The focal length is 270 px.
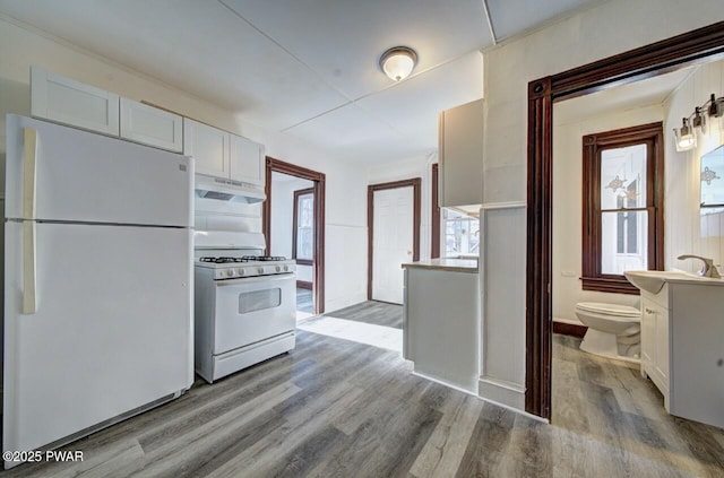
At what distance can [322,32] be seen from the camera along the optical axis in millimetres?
1774

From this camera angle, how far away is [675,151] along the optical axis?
241 centimetres

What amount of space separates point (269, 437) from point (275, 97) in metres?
2.75

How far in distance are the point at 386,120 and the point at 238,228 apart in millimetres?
2073

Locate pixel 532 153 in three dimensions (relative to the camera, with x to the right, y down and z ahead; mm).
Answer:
(1056, -533, 1667)

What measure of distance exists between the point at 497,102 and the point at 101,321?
2.79 metres

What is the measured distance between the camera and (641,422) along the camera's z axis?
1.62 meters

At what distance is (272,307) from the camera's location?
2482 millimetres

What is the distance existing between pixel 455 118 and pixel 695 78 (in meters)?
1.91

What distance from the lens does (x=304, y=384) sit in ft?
6.86

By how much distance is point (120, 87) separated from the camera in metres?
2.16

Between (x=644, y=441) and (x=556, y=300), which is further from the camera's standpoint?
(x=556, y=300)

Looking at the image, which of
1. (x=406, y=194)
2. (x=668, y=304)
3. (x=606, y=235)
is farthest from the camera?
(x=406, y=194)

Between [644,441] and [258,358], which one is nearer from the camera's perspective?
[644,441]

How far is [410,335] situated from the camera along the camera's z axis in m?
2.29

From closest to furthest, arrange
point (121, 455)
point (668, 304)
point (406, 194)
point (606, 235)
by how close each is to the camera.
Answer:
point (121, 455) → point (668, 304) → point (606, 235) → point (406, 194)

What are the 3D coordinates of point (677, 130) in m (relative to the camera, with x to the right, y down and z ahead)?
(2.51, -0.87, 2.14)

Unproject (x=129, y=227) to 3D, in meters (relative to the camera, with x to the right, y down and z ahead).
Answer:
(-1.41, -0.07, 1.63)

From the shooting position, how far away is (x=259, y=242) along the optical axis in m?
3.10

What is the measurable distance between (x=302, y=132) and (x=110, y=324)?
9.05 feet

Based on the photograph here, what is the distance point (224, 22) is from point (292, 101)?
0.99 m

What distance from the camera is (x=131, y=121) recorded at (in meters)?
1.93

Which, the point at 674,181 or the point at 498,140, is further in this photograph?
the point at 674,181
